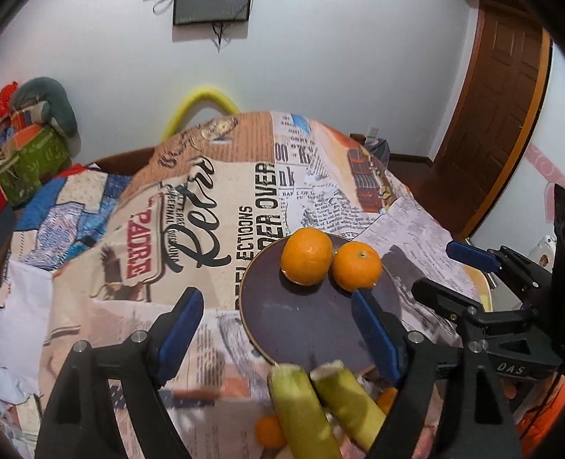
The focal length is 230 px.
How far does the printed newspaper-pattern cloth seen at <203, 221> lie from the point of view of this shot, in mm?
357 mm.
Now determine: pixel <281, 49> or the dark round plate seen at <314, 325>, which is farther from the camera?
Pixel <281, 49>.
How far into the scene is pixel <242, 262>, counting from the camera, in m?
0.29 m.
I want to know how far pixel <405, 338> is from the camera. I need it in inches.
3 in.
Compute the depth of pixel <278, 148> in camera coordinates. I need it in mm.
504 mm.
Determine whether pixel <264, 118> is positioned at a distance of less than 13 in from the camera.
No.
